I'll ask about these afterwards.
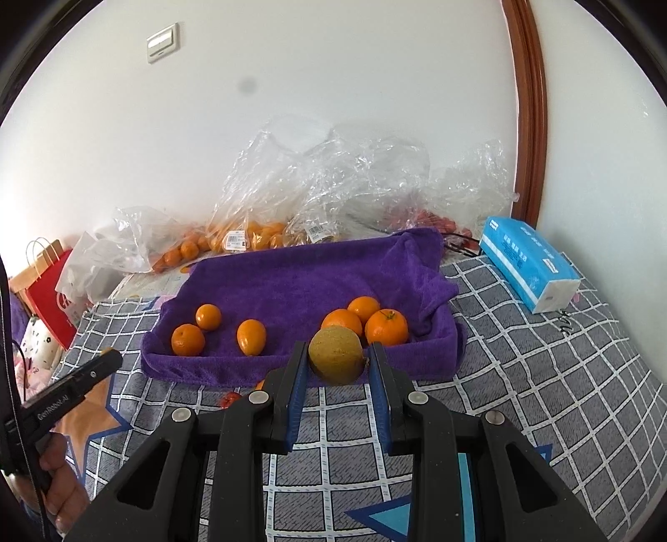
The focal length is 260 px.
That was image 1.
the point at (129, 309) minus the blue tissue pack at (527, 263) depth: 8.9cm
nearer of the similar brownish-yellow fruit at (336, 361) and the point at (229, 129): the similar brownish-yellow fruit at (336, 361)
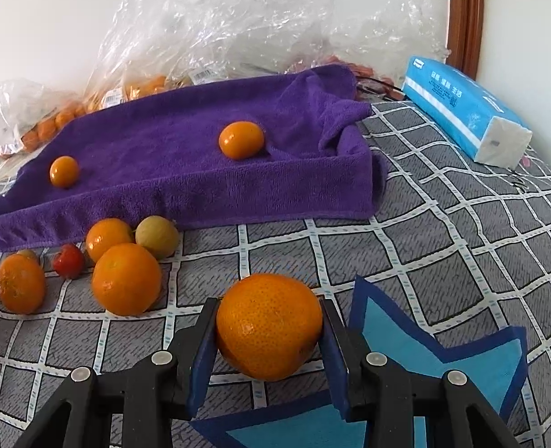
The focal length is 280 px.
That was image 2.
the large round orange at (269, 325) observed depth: 8.8cm
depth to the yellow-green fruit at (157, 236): 14.9cm
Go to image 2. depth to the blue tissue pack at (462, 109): 21.0cm
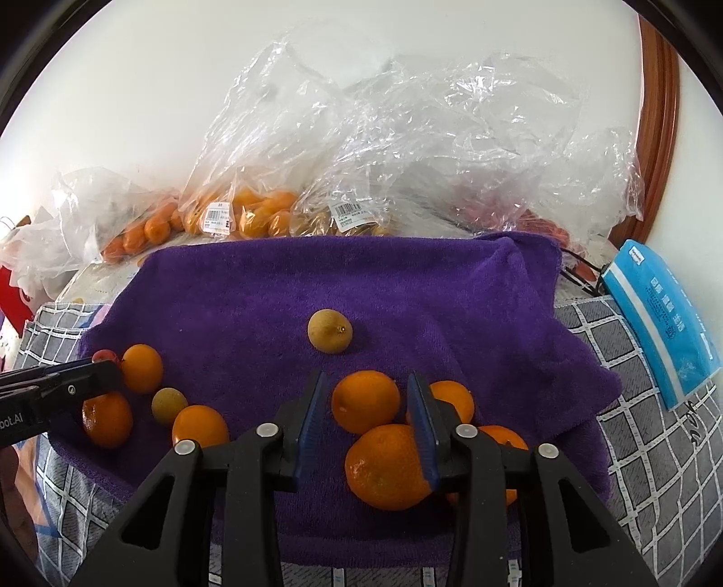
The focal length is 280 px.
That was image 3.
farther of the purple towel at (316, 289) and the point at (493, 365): the purple towel at (316, 289)
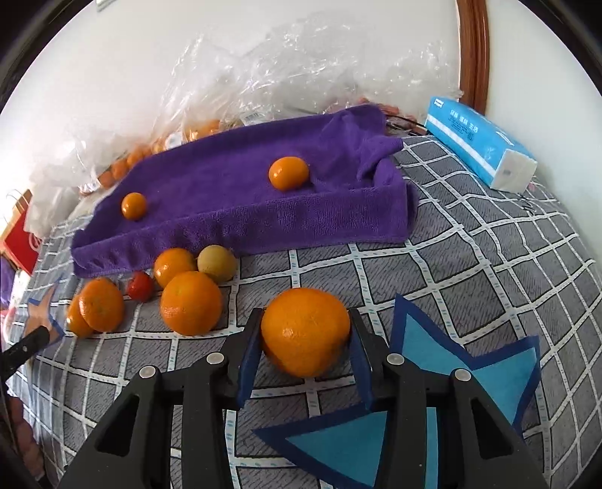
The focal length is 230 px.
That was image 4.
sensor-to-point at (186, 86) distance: 29.8cm
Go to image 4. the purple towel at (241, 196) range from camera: 21.4cm
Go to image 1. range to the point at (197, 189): 48.4cm
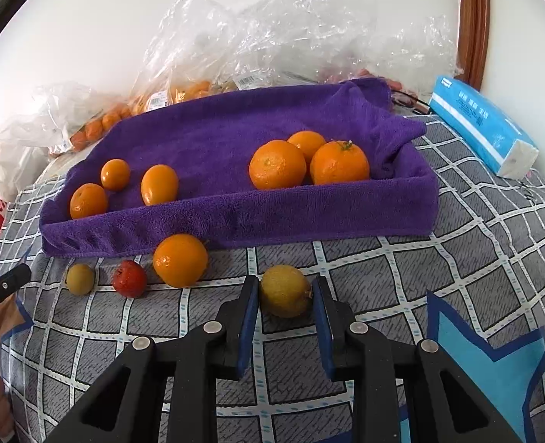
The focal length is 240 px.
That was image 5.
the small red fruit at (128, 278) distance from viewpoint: 12.2cm
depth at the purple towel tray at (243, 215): 13.5cm
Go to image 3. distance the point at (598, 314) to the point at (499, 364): 12.6cm
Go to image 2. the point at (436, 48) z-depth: 32.2cm
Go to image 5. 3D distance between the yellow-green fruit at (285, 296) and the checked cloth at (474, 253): 13.0cm
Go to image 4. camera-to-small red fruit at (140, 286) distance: 14.0cm
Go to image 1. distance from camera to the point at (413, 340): 24.5cm
